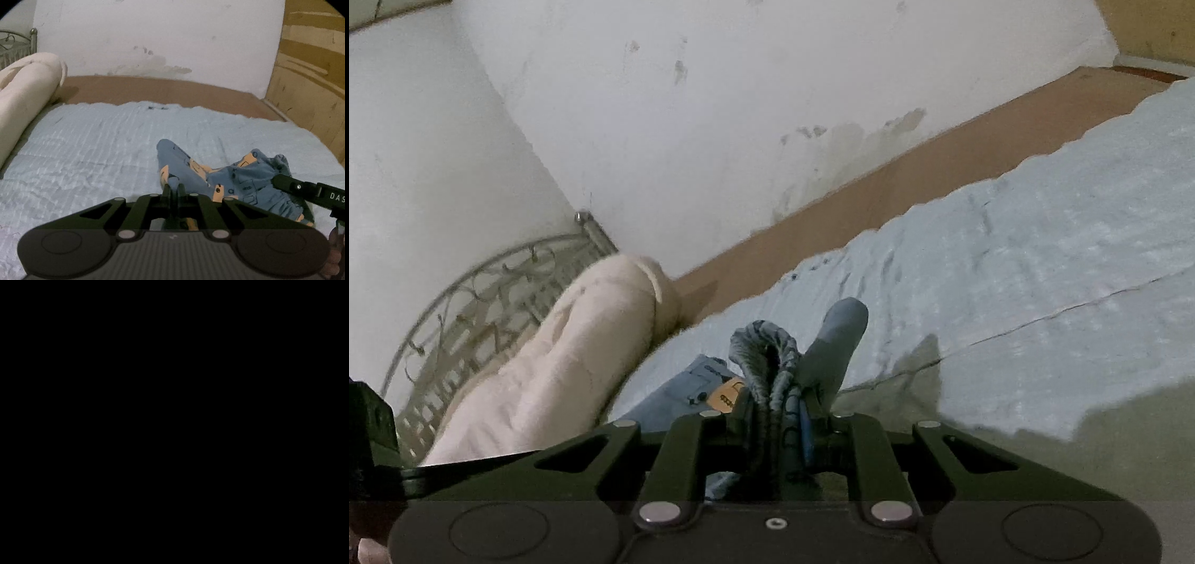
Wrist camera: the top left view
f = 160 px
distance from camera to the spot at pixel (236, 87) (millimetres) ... 1289
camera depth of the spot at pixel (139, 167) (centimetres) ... 31
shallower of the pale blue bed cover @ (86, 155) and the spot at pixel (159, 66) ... pale blue bed cover @ (86, 155)
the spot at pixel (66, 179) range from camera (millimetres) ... 255
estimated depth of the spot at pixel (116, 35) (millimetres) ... 1006
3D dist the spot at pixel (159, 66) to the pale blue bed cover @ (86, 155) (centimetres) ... 112
